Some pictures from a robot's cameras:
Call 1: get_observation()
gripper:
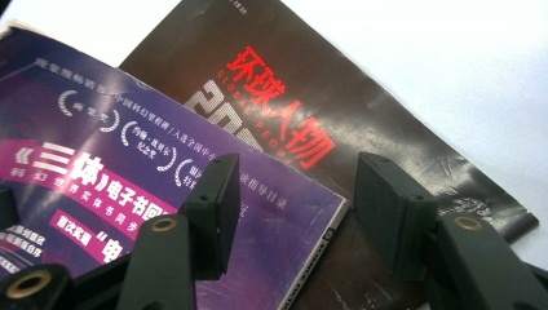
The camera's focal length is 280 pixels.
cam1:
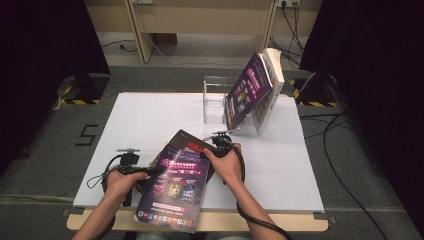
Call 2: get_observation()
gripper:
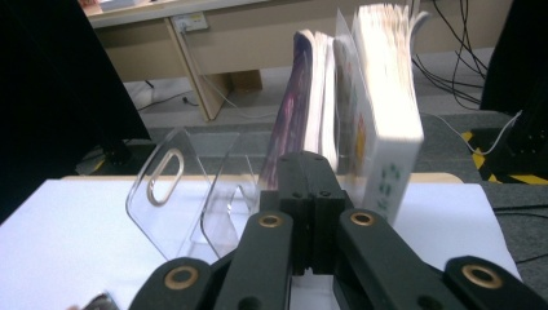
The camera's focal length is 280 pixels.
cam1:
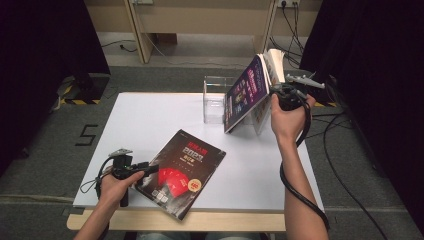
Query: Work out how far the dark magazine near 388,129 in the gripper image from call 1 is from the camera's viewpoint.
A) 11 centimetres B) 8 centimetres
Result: A
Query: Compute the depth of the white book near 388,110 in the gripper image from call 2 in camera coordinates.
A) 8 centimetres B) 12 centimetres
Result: B
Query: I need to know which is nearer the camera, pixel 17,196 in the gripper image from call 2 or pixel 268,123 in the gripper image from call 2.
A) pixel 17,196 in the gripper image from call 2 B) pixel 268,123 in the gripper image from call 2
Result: A
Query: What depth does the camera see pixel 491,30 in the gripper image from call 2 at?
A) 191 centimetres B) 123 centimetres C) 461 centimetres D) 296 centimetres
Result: B
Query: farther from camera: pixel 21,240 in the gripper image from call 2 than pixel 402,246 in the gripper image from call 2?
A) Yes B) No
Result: A
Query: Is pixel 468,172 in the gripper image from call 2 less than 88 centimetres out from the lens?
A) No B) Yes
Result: A
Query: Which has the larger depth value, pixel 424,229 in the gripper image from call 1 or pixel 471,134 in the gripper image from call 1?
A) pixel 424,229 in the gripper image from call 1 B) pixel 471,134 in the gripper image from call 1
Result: B
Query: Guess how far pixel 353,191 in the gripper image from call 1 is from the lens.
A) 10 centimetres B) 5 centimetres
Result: A
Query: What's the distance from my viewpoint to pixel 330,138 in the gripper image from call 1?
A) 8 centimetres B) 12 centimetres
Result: B
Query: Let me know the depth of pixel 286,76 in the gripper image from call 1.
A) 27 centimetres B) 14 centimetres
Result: B
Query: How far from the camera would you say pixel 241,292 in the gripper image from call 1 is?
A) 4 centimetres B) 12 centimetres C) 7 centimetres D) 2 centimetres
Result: B
